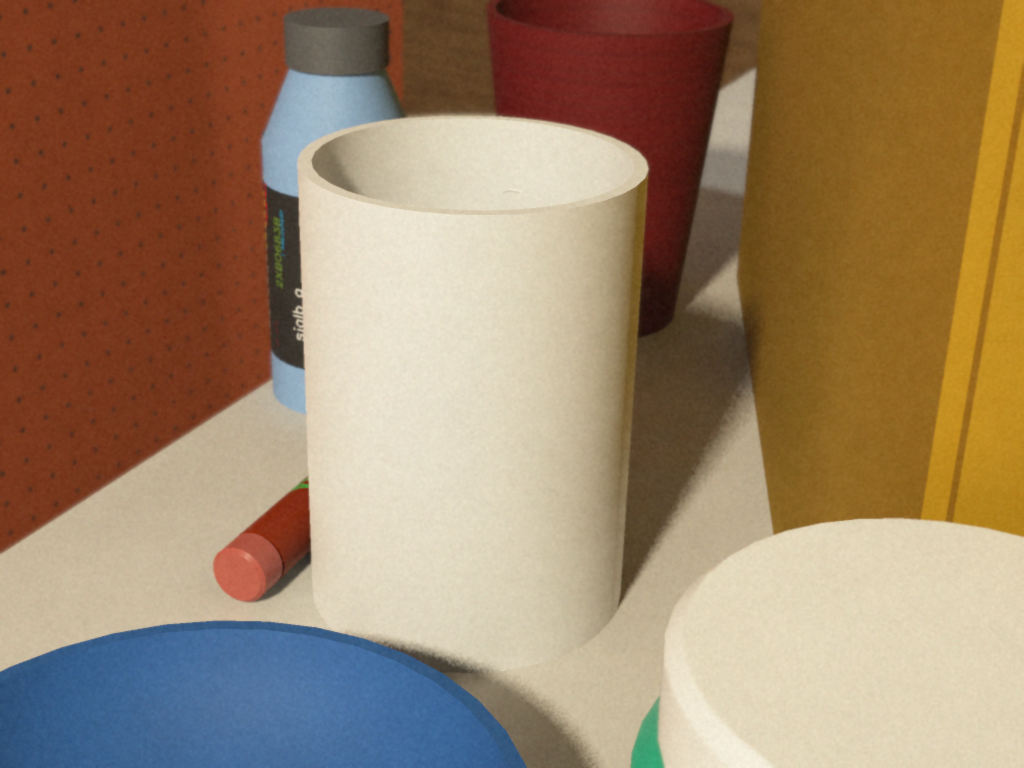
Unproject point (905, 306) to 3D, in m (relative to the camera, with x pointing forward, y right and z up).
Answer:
(0.234, 0.062, 0.012)

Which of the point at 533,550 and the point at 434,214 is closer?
the point at 434,214

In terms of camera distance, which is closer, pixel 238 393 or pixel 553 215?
pixel 553 215

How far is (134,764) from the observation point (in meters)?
0.291

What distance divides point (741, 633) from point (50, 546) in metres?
0.255

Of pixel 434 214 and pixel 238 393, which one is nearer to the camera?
pixel 434 214

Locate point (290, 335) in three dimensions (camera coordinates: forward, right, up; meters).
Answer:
(0.448, -0.066, 0.015)

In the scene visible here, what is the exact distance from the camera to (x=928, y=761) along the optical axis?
15.4 centimetres

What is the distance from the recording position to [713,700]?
162 millimetres

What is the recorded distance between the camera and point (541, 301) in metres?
0.304

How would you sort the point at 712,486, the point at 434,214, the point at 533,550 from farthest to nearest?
the point at 712,486 > the point at 533,550 > the point at 434,214

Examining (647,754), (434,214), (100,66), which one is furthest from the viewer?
(100,66)

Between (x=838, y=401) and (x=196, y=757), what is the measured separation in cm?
14.5

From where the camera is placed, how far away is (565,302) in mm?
307

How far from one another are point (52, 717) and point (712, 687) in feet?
0.553

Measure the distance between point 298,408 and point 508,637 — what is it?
146mm

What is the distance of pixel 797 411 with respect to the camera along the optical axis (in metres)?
0.362

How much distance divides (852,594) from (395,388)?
5.80 inches

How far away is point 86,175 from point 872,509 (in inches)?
23.11

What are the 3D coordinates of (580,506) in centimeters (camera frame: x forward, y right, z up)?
(33.1, 1.5, -2.7)

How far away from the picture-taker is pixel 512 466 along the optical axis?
31.7 centimetres

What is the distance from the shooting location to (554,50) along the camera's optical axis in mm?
466

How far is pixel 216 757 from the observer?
295 mm
